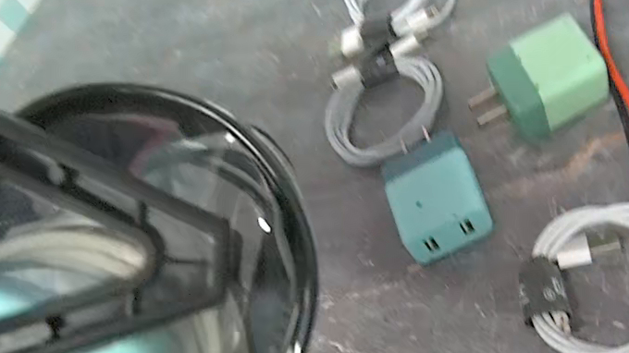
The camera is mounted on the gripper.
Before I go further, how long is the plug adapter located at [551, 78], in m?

Estimated 0.066 meters.

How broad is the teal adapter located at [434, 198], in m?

It's about 0.041 meters across.

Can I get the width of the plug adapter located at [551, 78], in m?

My estimate is 0.046 meters.

